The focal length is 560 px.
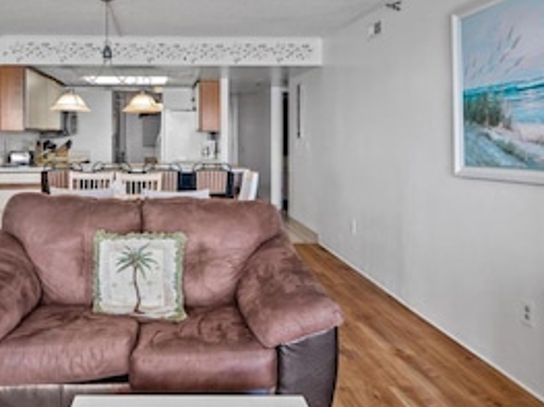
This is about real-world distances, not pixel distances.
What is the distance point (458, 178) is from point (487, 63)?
2.38 ft

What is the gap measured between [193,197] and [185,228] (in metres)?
0.57

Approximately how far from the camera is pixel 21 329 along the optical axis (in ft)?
7.48

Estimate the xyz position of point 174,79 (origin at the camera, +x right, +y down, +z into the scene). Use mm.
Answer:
(-1494, -1887, 8240)

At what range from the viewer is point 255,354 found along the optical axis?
2300 millimetres

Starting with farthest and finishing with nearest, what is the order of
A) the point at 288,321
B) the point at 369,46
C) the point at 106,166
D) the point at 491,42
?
the point at 106,166 → the point at 369,46 → the point at 491,42 → the point at 288,321

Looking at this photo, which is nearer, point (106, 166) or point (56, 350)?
point (56, 350)

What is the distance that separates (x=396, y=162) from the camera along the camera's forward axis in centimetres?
454

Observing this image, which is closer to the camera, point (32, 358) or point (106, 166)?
point (32, 358)

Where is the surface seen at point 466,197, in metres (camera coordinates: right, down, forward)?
(1.08, -0.07, 3.59)

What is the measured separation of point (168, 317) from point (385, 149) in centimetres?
269

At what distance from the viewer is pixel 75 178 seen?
4.24 metres

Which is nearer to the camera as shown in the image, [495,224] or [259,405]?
[259,405]

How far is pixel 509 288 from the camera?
3249 millimetres

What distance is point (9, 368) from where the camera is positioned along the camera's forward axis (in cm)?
213

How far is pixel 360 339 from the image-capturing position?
3750 millimetres

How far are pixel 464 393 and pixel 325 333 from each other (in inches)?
43.0

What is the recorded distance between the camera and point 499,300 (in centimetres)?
334

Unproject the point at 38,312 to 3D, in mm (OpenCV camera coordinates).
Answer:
(-1074, 498, 2504)

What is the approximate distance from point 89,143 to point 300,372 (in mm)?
8071

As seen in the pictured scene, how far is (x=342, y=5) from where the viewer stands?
4720mm

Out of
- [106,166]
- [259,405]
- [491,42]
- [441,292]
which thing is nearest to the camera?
[259,405]

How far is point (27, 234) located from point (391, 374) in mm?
2024
